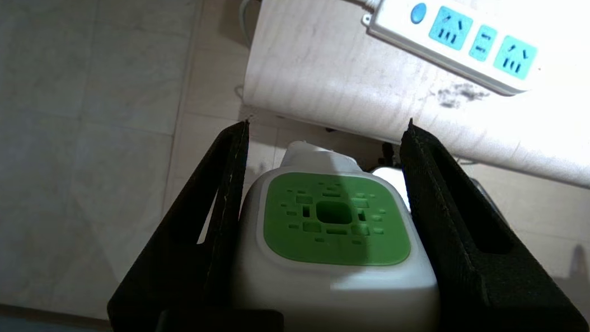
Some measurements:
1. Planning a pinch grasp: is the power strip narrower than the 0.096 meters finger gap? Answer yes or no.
yes
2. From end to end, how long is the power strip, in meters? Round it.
Looks like 0.17 meters.
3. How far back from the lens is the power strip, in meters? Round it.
Estimated at 0.34 meters.
